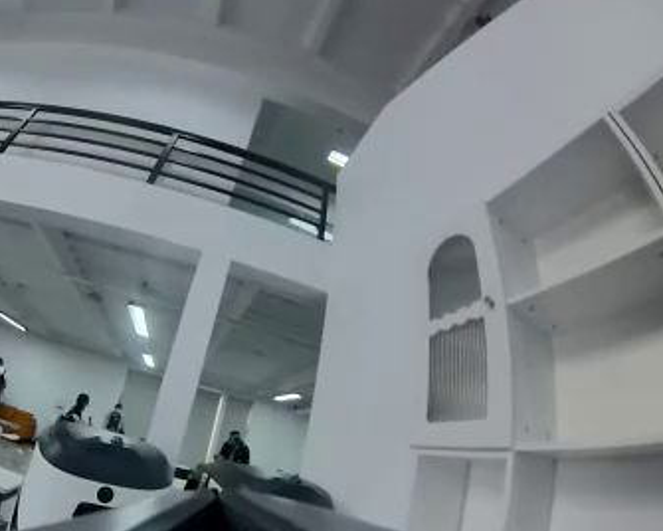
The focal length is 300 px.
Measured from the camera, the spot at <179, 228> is 6 feet away.
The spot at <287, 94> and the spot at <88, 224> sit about 10 feet from each other.
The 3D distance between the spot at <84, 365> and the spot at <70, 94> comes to 16 feet.
